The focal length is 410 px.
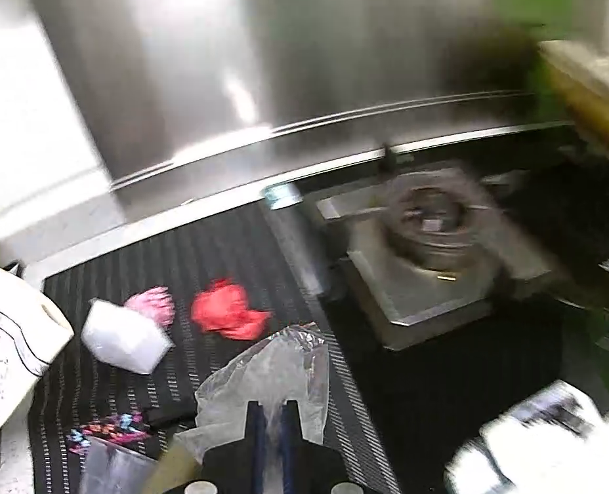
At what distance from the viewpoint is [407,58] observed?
1.508 ft

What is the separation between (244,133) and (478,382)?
37.3 cm

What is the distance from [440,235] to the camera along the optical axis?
1.202 ft

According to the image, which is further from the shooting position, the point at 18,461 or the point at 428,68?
the point at 428,68

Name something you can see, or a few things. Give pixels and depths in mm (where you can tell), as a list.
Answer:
- striped mat (201, 263): 430 mm
- colourful wrapper (111, 430): 284 mm
- crumpled clear plastic bag (268, 382)
- gas stove (432, 238): 365 mm
- stainless steel backsplash (201, 20): 378 mm
- clear plastic cup (111, 479)

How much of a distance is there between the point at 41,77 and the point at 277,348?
430 mm

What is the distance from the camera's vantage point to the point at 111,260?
45.5 centimetres

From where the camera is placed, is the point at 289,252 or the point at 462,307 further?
the point at 289,252

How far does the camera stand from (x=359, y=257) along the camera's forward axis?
40.1 centimetres

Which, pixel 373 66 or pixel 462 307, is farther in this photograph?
pixel 373 66

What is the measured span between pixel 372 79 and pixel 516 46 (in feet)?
0.78

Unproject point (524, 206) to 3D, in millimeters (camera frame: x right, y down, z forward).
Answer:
(269, -59, 445)

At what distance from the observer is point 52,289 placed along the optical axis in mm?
428

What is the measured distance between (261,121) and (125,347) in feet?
1.00

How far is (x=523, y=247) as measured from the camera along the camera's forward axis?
0.40 meters

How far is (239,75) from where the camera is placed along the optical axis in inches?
16.92

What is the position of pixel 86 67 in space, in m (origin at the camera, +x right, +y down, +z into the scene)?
(-0.228, -0.209, 0.367)

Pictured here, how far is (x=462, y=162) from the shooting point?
1.698ft
